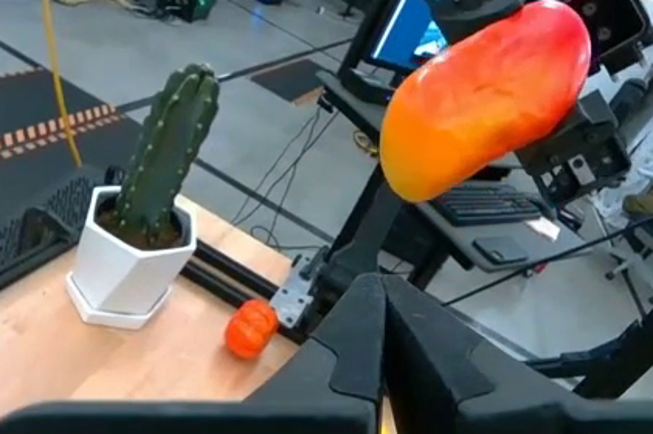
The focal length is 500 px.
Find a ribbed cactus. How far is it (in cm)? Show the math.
Pixel: (155, 174)
Opposite edges: (137, 146), (192, 163)
Size in the image = √((192 - 137)² + (163 - 146)²) = 58 px
True size ≈ 6.0 cm
Distance = focal length × true size / size in the image = 500 × 6.0 / 58 = 51.7 cm
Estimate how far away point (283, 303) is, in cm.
77.5
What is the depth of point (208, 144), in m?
2.975
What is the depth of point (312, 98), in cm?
437.5
